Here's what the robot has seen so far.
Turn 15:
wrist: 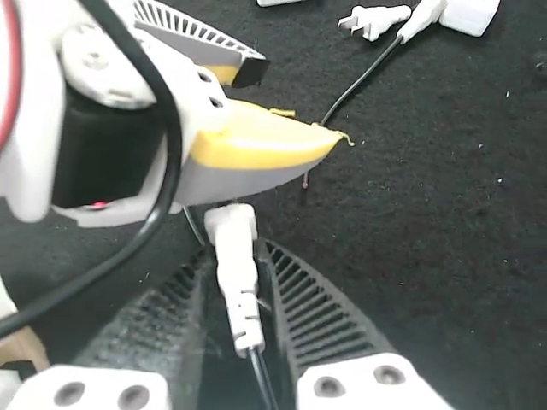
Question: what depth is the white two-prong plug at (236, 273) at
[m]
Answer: Roughly 0.114 m.

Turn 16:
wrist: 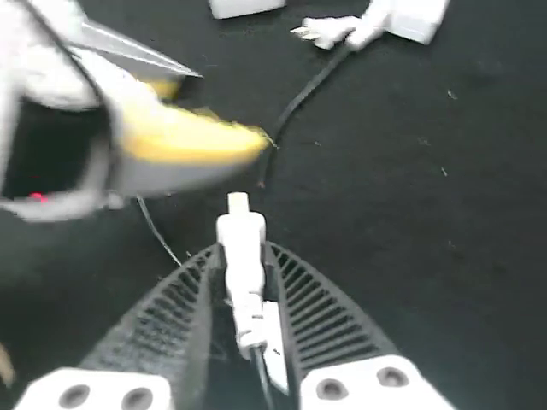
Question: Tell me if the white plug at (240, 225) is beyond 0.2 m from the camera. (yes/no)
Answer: No.

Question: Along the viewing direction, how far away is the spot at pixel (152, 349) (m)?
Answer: Roughly 0.083 m.

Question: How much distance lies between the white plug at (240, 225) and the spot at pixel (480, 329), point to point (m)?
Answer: Roughly 0.134 m.

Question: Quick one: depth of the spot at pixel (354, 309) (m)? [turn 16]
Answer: Roughly 0.095 m.

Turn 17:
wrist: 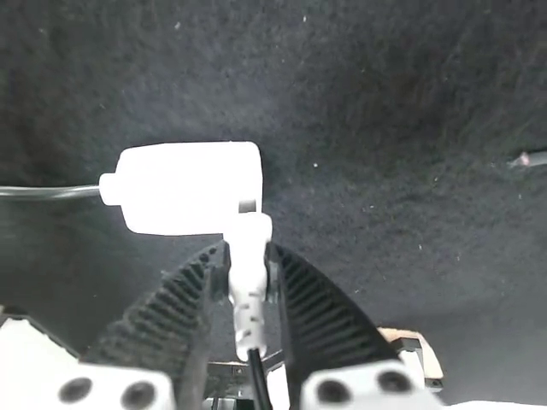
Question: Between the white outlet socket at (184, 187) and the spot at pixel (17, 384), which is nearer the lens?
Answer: The white outlet socket at (184, 187).

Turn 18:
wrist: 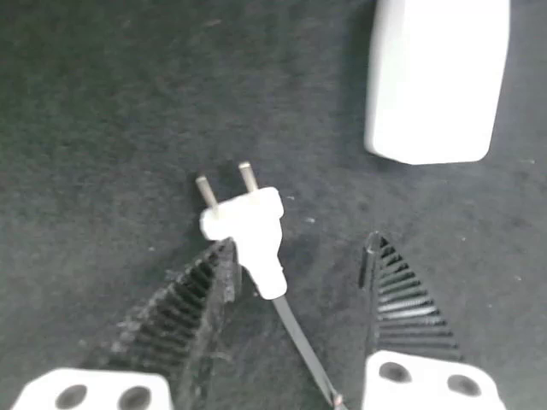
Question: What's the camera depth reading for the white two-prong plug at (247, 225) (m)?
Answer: Roughly 0.116 m.

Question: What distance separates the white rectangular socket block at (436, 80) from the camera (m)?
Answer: Roughly 0.107 m.

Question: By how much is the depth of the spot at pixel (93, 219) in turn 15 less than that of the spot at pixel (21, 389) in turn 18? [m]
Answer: 0.020 m.

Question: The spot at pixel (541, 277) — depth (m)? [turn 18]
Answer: Roughly 0.187 m.

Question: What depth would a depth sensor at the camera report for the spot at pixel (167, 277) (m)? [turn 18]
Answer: Roughly 0.121 m.

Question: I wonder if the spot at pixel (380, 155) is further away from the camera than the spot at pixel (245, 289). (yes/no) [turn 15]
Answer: Yes.

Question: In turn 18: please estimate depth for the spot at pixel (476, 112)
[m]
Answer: Roughly 0.113 m.

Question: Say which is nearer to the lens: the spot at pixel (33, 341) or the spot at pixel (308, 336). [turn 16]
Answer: The spot at pixel (308, 336).

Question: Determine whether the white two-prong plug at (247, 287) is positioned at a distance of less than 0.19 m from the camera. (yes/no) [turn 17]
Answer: Yes.

